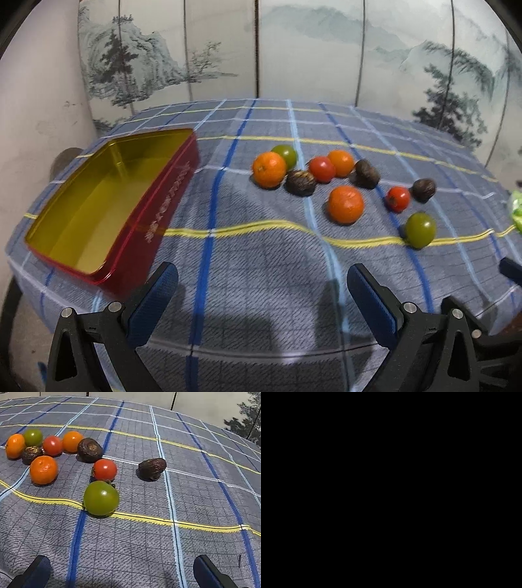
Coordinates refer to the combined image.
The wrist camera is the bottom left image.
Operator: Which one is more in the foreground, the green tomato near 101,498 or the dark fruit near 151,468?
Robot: the green tomato
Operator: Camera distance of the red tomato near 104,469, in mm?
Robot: around 208 mm
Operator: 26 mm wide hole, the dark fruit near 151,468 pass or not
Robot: nope
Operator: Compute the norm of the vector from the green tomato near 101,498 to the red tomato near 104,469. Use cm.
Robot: around 5 cm
